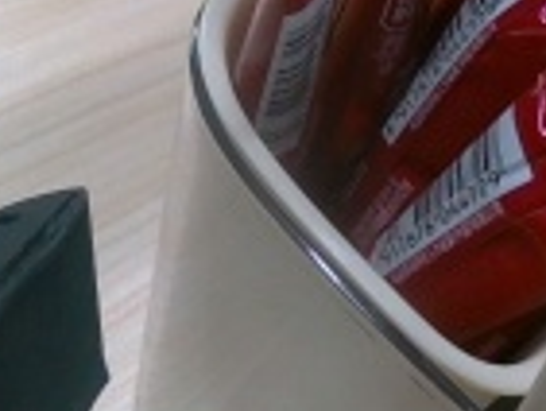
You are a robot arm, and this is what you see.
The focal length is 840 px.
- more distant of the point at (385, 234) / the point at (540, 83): the point at (385, 234)
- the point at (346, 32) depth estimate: 13 centimetres
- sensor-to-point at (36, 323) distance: 8 centimetres
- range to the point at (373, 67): 14 centimetres
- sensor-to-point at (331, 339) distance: 11 centimetres
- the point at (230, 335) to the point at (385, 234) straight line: 3 centimetres
